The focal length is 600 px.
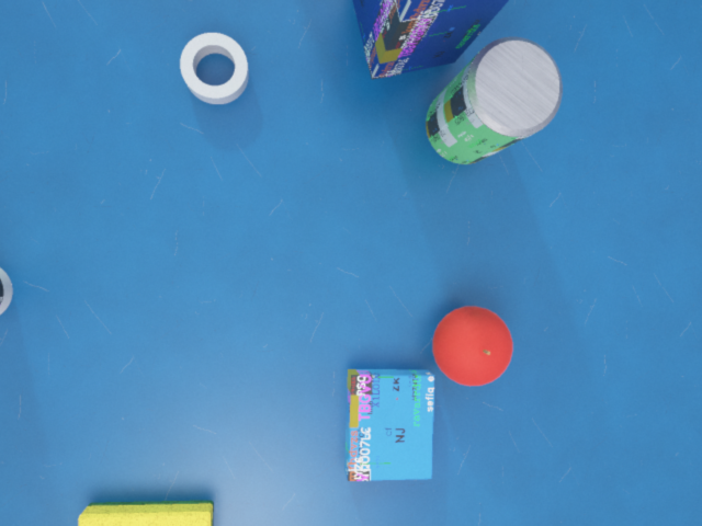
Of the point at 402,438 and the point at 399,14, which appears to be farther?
the point at 402,438

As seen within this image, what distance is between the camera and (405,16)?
37.2cm

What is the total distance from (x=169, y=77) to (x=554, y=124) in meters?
0.325

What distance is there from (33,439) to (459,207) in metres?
0.385

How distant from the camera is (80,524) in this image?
1.482 ft

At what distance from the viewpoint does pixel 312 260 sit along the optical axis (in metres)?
0.496

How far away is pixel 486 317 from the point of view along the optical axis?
463 millimetres

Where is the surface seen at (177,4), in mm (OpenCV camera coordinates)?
(-138, -205, 483)

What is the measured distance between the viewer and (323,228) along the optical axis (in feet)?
1.630

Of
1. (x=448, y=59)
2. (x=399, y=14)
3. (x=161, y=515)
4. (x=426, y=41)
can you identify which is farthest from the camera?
(x=448, y=59)

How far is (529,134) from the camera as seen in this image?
15.50 inches

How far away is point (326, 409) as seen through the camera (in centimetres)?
49.8

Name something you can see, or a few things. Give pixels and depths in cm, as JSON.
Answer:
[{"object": "box", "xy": [389, 424], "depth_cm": 47.7}, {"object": "can", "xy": [495, 101], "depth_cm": 38.7}]

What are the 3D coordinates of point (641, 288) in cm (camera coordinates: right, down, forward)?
(26.0, 2.3, 52.9)

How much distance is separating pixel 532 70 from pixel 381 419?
281 mm

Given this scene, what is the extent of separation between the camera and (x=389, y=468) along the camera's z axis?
0.477m

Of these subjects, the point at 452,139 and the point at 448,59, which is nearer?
the point at 452,139

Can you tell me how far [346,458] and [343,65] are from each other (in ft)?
1.061
